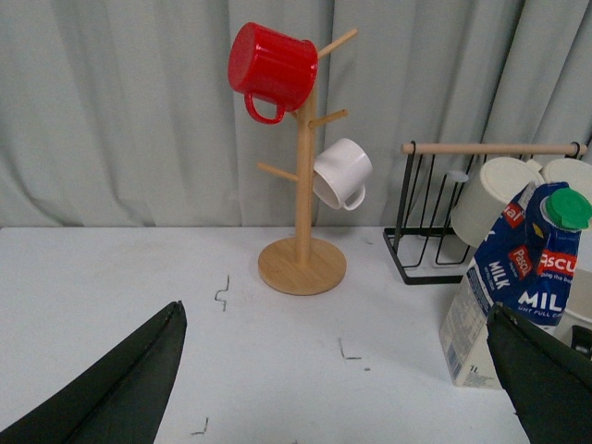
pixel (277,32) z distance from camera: 35.7 cm
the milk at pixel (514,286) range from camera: 30.9 cm
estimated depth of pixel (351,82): 47.9 cm
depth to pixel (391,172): 57.2 cm
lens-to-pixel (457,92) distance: 50.0 cm
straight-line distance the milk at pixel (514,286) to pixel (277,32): 31.7 cm
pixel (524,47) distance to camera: 46.5 cm
